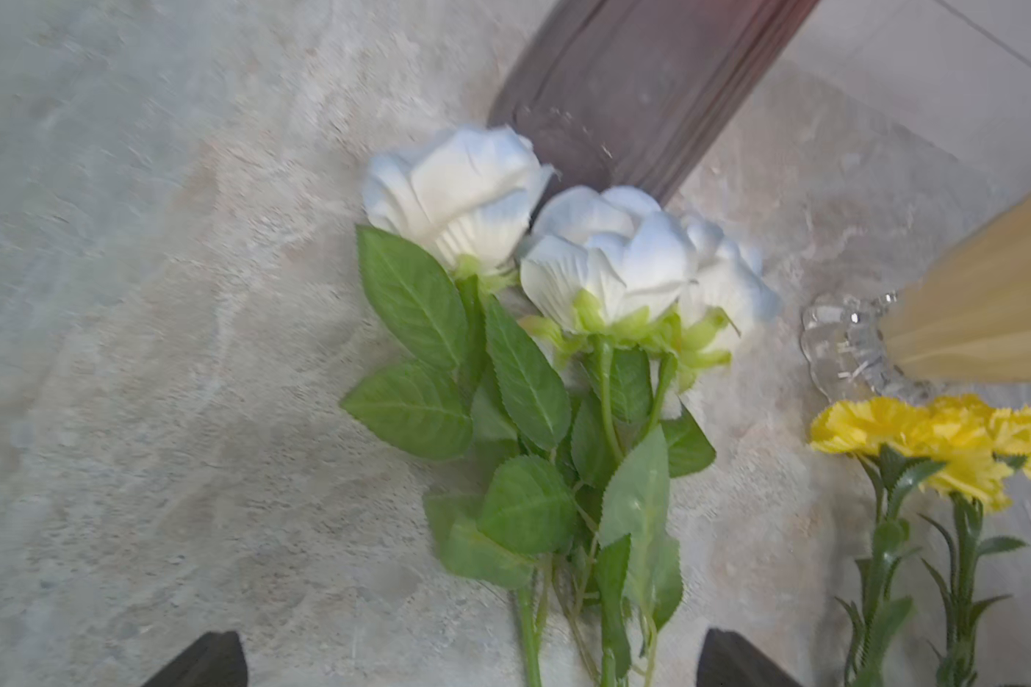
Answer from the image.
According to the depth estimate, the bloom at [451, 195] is 18.5 cm from the camera.
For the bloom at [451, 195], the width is 5.9 cm.
